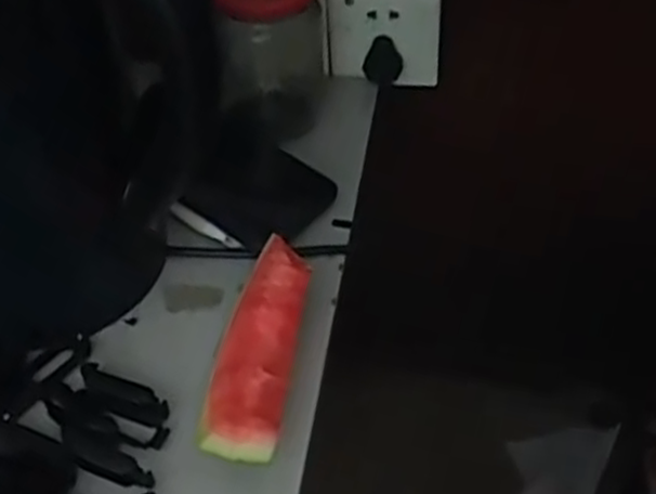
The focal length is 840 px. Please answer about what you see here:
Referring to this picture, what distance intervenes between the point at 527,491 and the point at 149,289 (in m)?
0.686

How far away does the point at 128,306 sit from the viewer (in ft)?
1.648

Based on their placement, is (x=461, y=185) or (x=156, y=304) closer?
(x=156, y=304)

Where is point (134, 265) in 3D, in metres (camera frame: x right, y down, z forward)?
(-0.114, 0.011, 0.490)

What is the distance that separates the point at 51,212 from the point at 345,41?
0.307 metres

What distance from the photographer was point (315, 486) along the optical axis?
1005 mm

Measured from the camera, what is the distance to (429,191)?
0.761 meters

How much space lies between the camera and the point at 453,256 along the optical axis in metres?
0.833

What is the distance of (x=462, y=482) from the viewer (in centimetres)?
103.4

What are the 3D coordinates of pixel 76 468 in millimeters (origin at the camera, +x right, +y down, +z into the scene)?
(-128, 113, 425)

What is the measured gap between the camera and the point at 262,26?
54.8cm

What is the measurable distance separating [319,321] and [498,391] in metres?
0.635

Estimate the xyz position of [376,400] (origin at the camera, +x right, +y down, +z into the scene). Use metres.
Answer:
(0.060, 0.192, 1.056)

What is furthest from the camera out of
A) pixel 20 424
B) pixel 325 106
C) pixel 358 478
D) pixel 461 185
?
pixel 358 478

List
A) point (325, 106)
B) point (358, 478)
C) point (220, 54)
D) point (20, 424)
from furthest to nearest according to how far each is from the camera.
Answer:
point (358, 478), point (325, 106), point (220, 54), point (20, 424)

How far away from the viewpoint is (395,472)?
103.1cm

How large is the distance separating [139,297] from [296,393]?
11.1 centimetres

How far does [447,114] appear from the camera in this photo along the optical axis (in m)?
0.685

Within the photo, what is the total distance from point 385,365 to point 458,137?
1.463 ft

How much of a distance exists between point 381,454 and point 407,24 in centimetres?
57.9

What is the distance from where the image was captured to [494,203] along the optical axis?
760 mm

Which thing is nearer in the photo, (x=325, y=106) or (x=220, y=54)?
(x=220, y=54)

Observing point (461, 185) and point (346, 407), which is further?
point (346, 407)
